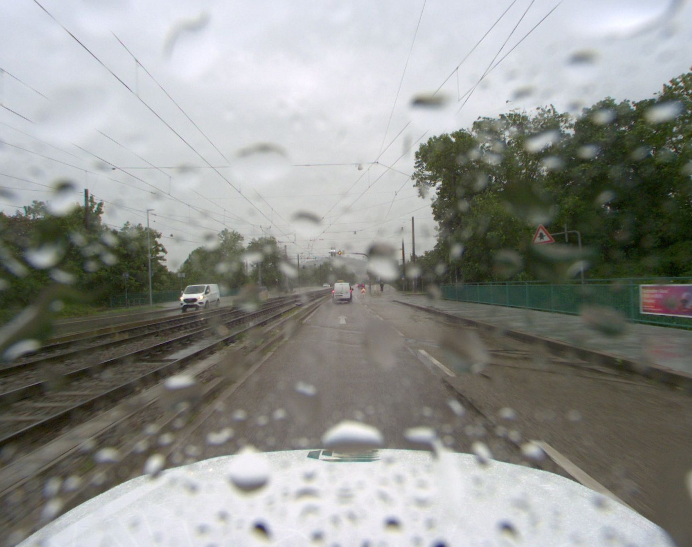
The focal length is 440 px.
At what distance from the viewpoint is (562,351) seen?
376 inches

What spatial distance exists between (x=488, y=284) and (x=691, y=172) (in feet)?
57.7

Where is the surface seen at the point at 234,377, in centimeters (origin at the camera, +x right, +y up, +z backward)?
(-185, -170, -713)

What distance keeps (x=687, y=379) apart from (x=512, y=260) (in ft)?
70.5

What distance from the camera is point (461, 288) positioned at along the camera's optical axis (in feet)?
103

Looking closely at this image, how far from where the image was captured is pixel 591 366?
7.85 metres

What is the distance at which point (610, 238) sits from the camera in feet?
112

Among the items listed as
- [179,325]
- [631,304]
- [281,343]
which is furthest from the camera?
[179,325]

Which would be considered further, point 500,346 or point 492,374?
point 500,346

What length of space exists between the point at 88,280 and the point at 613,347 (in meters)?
39.8

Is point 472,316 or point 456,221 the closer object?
point 472,316

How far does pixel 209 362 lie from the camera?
7.99 m

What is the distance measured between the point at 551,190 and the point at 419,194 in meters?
14.4

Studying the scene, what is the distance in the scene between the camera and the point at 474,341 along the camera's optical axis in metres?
11.3

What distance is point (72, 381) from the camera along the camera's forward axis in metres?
7.30

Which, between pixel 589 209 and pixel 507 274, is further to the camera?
pixel 589 209

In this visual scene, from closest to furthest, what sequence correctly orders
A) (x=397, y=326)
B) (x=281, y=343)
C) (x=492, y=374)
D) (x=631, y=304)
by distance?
(x=492, y=374), (x=281, y=343), (x=631, y=304), (x=397, y=326)

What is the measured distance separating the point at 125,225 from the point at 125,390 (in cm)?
4094

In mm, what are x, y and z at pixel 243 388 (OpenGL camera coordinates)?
(-1543, -1700, -6458)

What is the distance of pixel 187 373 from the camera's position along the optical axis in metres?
6.87

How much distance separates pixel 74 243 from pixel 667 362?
137 ft

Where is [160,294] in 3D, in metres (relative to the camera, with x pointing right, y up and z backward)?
(-22.17, -2.54, -51.54)

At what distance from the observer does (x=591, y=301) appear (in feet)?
49.2
